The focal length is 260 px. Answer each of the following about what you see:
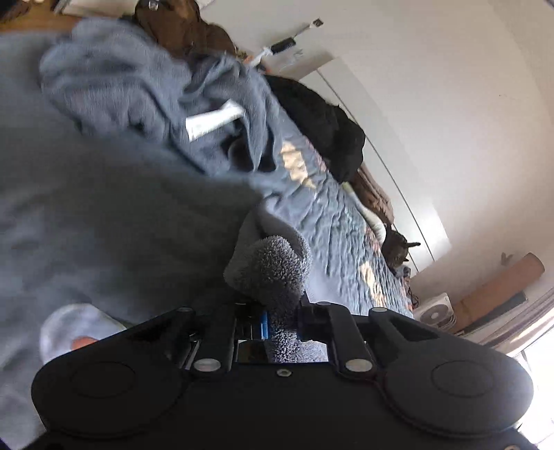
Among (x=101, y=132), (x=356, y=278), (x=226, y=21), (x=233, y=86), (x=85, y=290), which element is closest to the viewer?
(x=85, y=290)

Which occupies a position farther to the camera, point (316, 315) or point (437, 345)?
point (316, 315)

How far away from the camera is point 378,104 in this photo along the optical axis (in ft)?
5.104

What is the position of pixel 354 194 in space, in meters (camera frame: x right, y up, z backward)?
(0.396, 0.194, -1.415)

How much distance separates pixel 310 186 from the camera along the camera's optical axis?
2.676ft

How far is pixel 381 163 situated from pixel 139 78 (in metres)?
1.666

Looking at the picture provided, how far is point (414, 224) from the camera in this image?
173.5 cm

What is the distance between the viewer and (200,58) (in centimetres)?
28.9

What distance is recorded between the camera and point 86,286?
14.0cm

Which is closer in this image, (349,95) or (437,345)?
(437,345)

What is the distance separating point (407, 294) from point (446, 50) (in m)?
1.837

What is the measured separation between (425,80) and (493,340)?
192.6 centimetres

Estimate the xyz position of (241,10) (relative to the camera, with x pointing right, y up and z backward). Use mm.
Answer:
(-331, 1684, -1451)

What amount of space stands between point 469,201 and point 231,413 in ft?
7.147

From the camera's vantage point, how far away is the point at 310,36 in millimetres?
1469

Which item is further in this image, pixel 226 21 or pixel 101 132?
pixel 226 21

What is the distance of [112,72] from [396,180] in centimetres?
176.0

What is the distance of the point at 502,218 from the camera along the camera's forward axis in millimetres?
1621

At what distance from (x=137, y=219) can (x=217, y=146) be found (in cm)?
17.6

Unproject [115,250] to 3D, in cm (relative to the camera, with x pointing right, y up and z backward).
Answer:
(-13.5, -1.7, -17.5)

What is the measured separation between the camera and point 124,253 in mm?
182

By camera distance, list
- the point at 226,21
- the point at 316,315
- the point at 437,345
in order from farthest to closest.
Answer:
1. the point at 226,21
2. the point at 316,315
3. the point at 437,345

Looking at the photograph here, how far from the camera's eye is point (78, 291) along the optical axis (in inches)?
5.17
